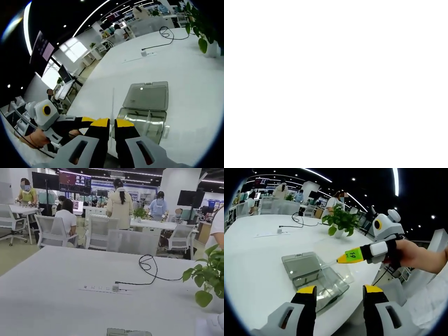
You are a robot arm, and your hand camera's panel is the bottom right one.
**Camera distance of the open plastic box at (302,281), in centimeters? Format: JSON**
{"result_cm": 22.9}

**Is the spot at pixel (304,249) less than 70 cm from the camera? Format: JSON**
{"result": true}

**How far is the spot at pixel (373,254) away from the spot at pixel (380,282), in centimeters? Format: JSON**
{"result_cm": 202.5}

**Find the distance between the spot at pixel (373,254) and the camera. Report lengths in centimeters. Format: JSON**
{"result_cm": 12.6}

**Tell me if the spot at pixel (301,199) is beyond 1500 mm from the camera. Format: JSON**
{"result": true}

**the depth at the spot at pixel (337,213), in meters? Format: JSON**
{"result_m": 0.653}

